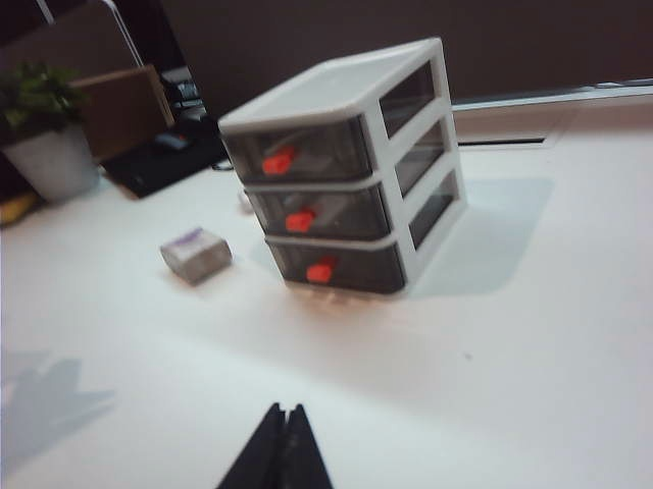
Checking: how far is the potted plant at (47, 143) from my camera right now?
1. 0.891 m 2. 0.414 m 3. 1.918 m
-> 1
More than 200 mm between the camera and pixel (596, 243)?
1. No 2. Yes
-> 2
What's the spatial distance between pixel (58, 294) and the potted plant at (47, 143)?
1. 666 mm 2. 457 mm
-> 2
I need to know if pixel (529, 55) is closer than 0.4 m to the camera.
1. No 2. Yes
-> 1
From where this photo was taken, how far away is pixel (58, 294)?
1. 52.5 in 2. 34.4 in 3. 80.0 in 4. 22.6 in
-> 4
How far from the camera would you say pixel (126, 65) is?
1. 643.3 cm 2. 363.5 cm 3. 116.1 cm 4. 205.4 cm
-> 3
